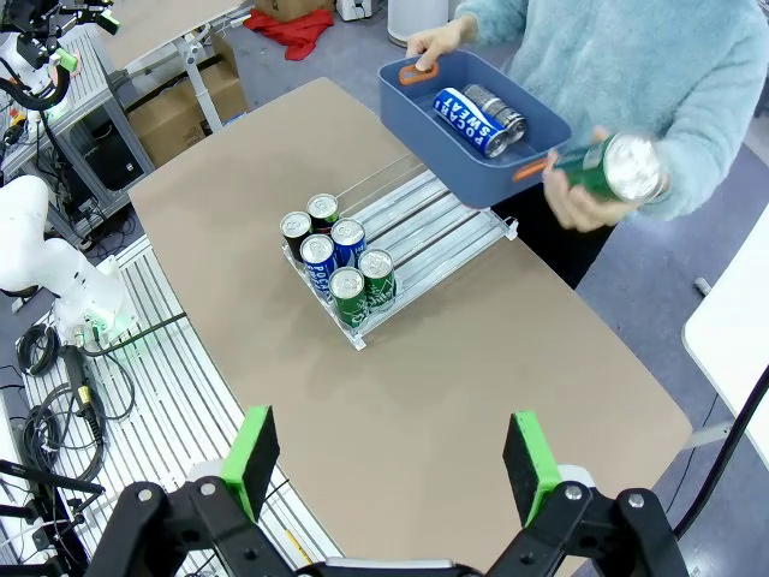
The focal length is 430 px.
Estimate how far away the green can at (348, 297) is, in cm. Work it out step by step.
Physical size ≈ 4.6 cm
Edges: (334, 300), (365, 294)
Apparent size = sqrt((365 - 334)^2 + (300 - 294)^2) = 32 px
Depth = focal length * physical size / apparent size = 430 * 4.6 / 32 = 61.8 cm
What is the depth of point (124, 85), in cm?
201.3
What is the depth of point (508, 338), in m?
0.72
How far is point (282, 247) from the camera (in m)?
0.82
